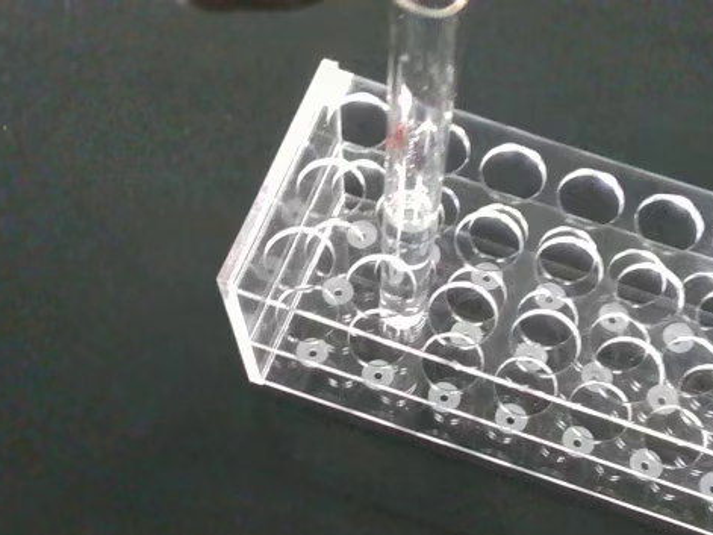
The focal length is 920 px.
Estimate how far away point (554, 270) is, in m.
0.28
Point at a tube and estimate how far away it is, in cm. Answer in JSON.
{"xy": [412, 196], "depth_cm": 25.0}
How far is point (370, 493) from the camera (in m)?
0.30
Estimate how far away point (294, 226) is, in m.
0.27
